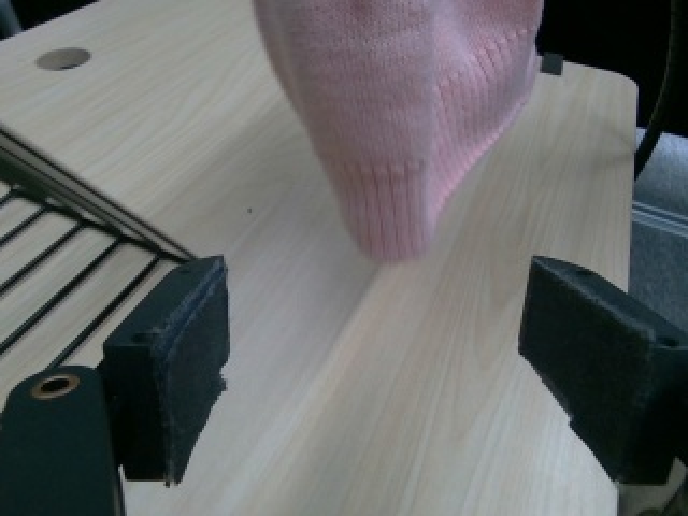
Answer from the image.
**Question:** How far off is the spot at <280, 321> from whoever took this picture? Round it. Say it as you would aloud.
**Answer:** Twenty-five centimetres.

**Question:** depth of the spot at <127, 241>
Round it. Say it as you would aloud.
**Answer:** Twenty-nine centimetres.

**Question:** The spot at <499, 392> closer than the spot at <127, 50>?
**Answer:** Yes.

